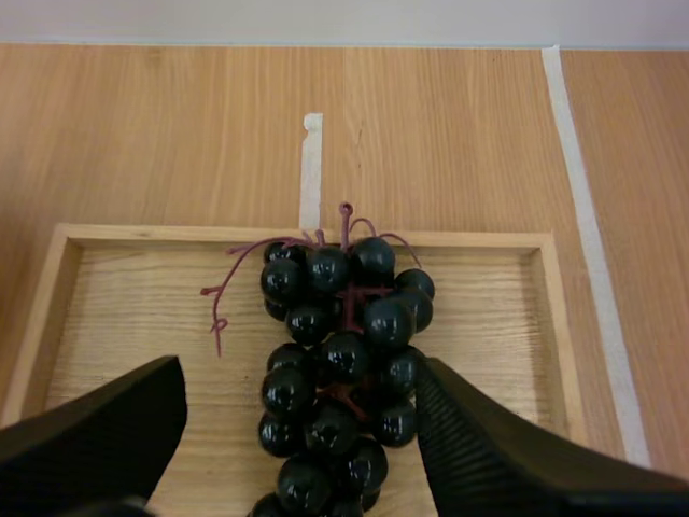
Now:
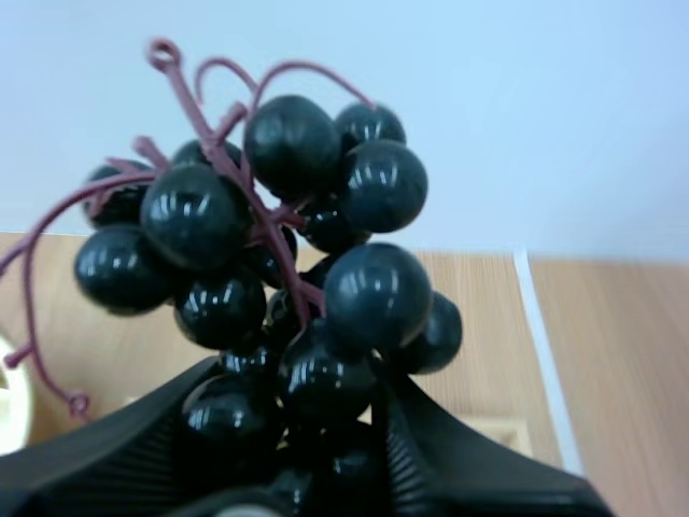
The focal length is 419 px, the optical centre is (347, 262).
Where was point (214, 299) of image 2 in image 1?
moved
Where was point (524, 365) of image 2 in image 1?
[550, 177]
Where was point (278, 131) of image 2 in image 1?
moved
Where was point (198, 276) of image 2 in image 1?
on the gripper
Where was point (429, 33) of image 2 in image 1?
out of view
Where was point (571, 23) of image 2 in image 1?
out of view
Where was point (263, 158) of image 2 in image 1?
moved
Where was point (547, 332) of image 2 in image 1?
[580, 138]
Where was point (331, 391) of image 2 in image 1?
moved
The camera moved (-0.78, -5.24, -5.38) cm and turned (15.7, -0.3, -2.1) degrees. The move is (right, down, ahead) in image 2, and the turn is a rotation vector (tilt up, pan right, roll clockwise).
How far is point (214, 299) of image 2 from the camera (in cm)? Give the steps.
In image 1: it moved, so can't triangulate
Depth by eye ≈ 9.4 cm
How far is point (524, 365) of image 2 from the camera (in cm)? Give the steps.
In image 1: (550, 177)
Lens distortion: small
Corrected for the turn = (550, 177) rotated by (-15.7, 0.3, 2.1) degrees = (551, 300)
Shift in y = 300 - 365 = -65 px
Pixels from centre = 300 - 262 = 38 px
Depth = (focal length * move down - pixels from centre * move ahead) / shift = (419 * (-5.24) - 38 * (-5.38)) / (-65) = (-2195.56 - (-204.44)) / (-65) = -1991.12 / (-65) = 30.6 cm
